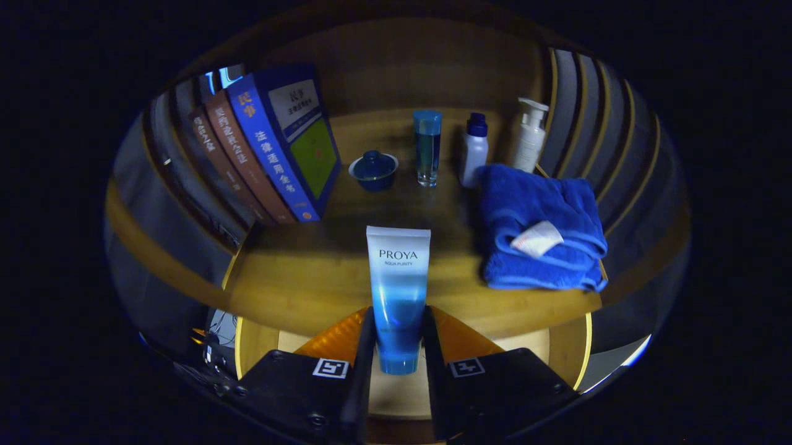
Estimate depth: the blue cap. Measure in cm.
Looks like 18.6 centimetres.
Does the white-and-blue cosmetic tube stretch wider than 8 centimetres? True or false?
false
